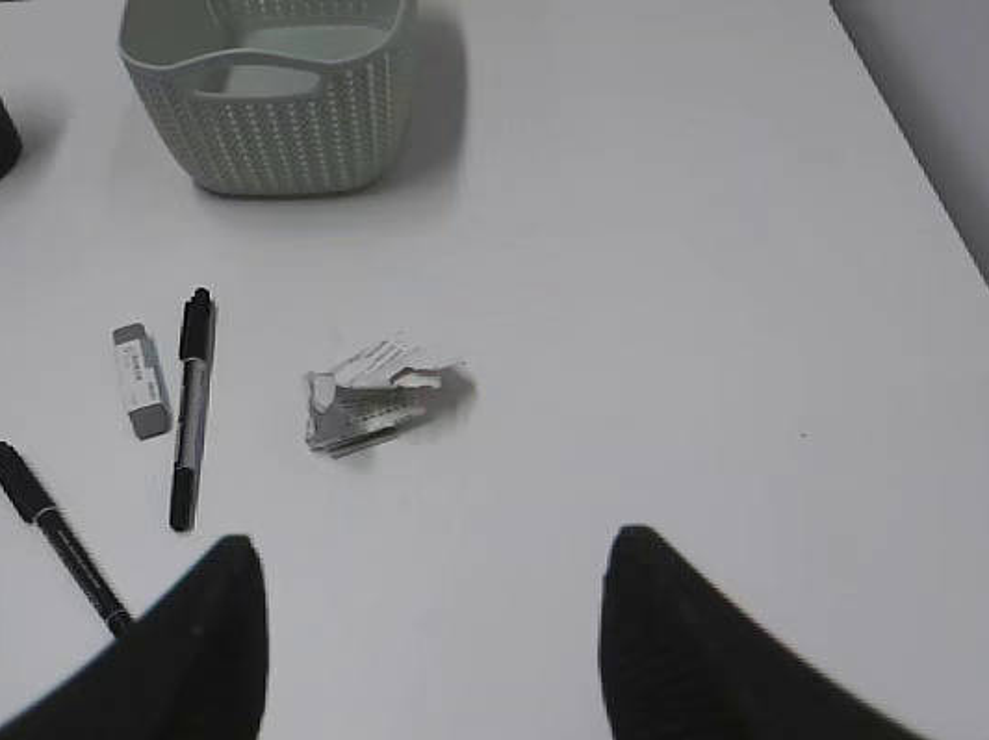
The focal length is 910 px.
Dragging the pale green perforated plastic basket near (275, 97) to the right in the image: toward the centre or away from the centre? toward the centre
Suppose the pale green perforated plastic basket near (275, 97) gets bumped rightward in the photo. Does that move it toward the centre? yes
